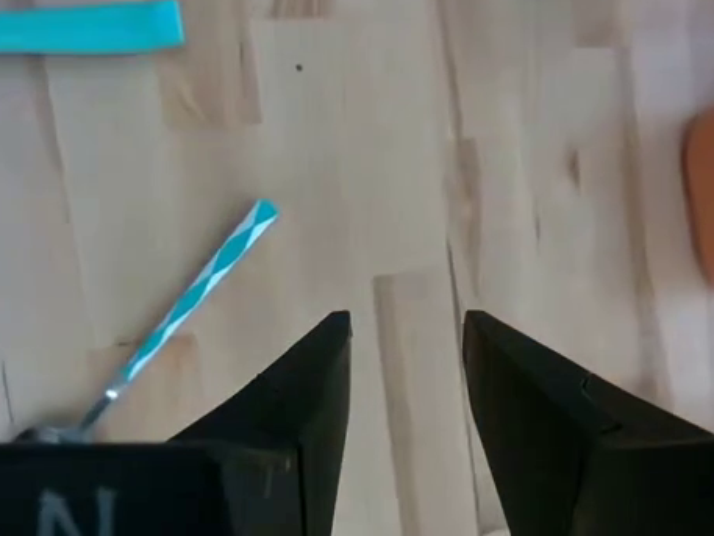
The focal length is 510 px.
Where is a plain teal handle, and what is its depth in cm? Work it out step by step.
Pixel: (117, 28)
Edges: (26, 11), (29, 53)
Size in pixels = √((29 - 26)² + (53 - 11)²) = 42 px
True size ≈ 1.6 cm
Depth = focal length × true size / size in pixels = 510 × 1.6 / 42 = 19.4 cm
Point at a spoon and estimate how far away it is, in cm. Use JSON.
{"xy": [264, 213], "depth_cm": 23.2}
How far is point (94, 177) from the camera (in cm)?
21.9
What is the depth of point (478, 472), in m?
0.281
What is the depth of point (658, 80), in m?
0.303
